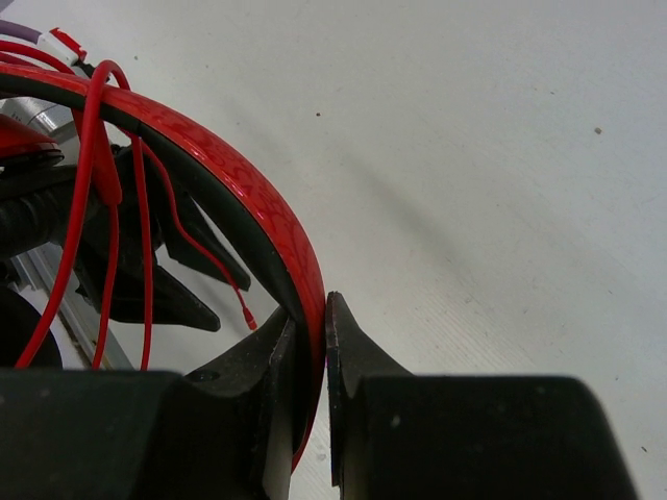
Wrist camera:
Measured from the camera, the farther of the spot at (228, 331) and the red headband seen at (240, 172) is the spot at (228, 331).
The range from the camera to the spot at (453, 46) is 42 cm.
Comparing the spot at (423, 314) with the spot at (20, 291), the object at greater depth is the spot at (20, 291).
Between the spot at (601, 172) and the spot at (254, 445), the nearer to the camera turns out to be the spot at (254, 445).
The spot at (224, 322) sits 40 cm from the camera.
